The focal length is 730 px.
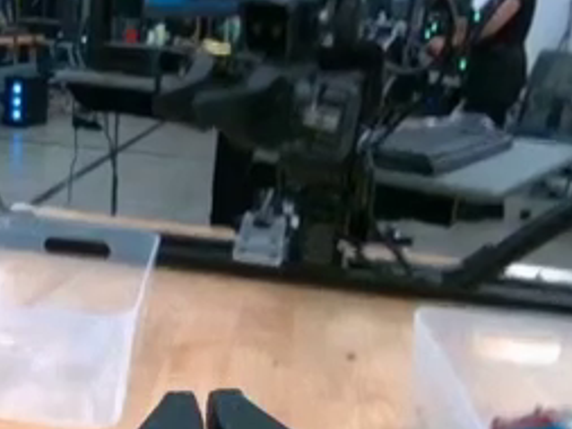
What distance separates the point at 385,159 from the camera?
109.0 cm

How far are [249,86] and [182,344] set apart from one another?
0.675 ft

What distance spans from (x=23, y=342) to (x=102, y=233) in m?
0.21

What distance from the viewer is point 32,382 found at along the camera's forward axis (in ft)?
1.42

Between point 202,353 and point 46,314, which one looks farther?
point 202,353

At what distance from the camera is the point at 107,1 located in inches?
48.25

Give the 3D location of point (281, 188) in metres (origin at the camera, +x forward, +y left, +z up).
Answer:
(0.771, 0.009, 0.026)

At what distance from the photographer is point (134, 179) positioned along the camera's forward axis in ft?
11.56

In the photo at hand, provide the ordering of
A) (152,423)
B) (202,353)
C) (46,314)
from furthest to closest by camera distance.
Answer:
(202,353), (46,314), (152,423)

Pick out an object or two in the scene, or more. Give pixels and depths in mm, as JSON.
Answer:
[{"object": "empty bin", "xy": [37, 330], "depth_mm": 428}]

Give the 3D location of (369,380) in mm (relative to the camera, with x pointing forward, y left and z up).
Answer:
(566, -60, -126)

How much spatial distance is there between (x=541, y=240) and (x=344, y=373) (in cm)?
27.8

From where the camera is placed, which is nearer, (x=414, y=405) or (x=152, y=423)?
(x=152, y=423)

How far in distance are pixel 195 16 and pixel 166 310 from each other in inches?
30.66

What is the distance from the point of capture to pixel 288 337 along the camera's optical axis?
62.5cm

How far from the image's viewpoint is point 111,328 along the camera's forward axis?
43.5 centimetres

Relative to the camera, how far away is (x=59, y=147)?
4747 mm

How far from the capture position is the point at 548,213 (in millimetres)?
749
